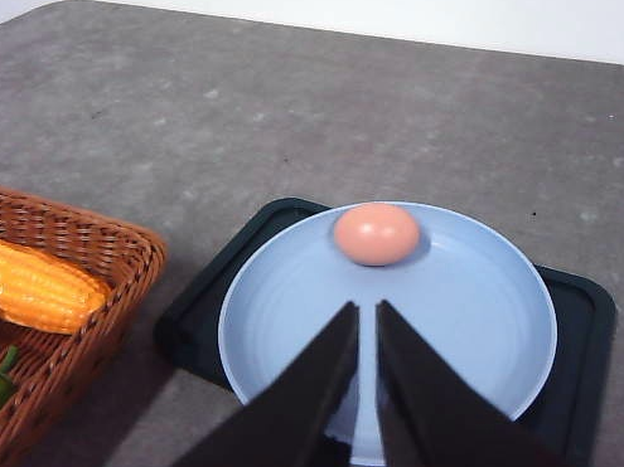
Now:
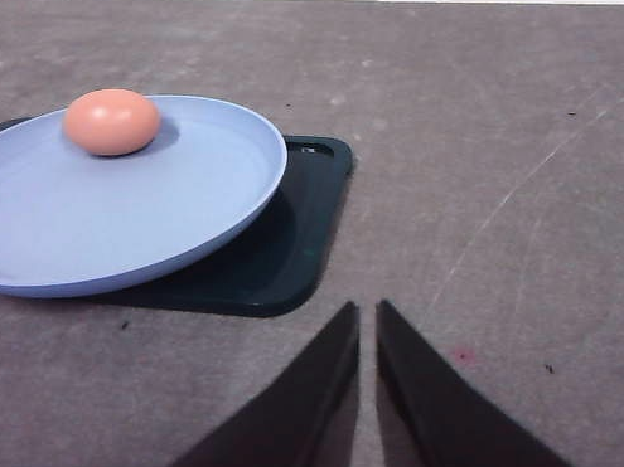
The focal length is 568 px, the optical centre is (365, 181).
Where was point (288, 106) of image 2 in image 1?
[533, 215]
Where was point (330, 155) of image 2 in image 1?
[590, 306]
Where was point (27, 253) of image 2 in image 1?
hidden
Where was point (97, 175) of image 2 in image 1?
[360, 287]
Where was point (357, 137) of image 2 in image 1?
[615, 277]
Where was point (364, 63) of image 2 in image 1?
[616, 162]
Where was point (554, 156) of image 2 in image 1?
out of view
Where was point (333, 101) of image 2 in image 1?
[584, 216]
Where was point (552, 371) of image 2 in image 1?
out of view
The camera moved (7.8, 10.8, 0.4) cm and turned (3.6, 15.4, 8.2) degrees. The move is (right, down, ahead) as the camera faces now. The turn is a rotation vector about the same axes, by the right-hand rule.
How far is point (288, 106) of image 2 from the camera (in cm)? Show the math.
Same point in image 1: (533, 215)
Lens distortion: small
With the camera's turn undone = (533, 215) rotated by (-3.6, -15.4, -8.2) degrees = (382, 236)
Disparity in y = 236 − 106 = 130 px
Pixels from centre = 236 − 181 = 55 px
Depth = (focal length × move down − pixels from centre × move ahead) / disparity = (568 × 10.8 − 55 × 0.4) / 130 = (6134.4 − 22) / 130 = 6112.4 / 130 = 47.0 cm
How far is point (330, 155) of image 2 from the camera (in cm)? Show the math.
Same point in image 1: (590, 306)
Lens distortion: small
With the camera's turn undone = (590, 306) rotated by (-3.6, -15.4, -8.2) degrees = (446, 313)
Disparity in y = 313 − 155 = 158 px
Pixels from centre = 313 − 181 = 132 px
Depth = (focal length × move down − pixels from centre × move ahead) / disparity = (568 × 10.8 − 132 × 0.4) / 158 = (6134.4 − 52.8) / 158 = 6081.6 / 158 = 38.5 cm
